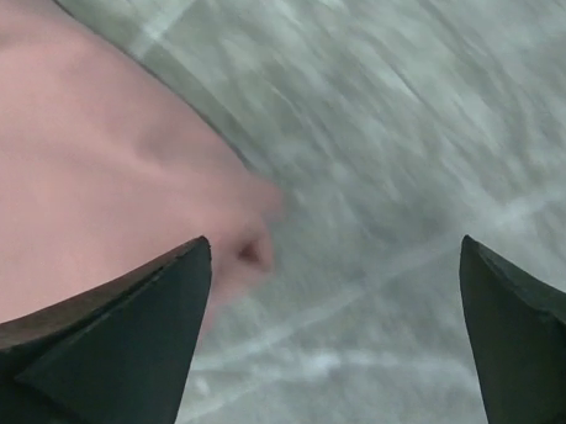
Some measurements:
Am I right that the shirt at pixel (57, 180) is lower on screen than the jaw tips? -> no
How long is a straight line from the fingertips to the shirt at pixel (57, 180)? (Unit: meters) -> roughly 0.096 m
